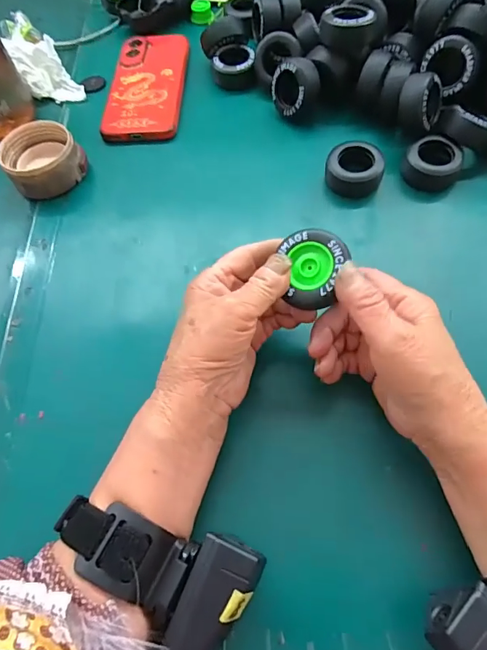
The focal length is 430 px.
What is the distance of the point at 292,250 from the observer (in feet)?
0.89

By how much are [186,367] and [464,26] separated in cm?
37.8

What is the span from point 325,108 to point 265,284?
257mm

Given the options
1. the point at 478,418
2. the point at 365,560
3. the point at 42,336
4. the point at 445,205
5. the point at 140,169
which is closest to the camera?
the point at 478,418

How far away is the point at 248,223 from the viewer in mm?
379

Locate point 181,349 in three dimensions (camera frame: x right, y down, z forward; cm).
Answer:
(-3.5, 1.4, 24.5)

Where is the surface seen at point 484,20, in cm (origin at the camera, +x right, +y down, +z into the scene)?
(20.0, -25.3, 35.9)

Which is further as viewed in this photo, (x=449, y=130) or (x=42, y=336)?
(x=449, y=130)

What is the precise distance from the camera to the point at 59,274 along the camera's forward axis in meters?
0.36

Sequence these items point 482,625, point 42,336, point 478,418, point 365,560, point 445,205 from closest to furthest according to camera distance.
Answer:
point 482,625
point 478,418
point 365,560
point 42,336
point 445,205

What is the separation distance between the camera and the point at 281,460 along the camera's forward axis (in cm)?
29.8

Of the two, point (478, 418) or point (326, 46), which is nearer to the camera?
point (478, 418)

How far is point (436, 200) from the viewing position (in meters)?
0.38

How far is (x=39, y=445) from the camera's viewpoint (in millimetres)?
307

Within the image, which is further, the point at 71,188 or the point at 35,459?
the point at 71,188

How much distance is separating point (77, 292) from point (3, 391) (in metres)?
0.09

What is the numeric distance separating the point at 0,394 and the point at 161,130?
0.28 metres

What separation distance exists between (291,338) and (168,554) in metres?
0.16

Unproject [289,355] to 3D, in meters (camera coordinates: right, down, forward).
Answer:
(0.034, 0.022, 0.318)

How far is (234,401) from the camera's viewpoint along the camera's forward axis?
0.26m

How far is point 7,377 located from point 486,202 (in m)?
0.42

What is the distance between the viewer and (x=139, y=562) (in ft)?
0.69

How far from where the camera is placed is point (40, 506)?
0.30m
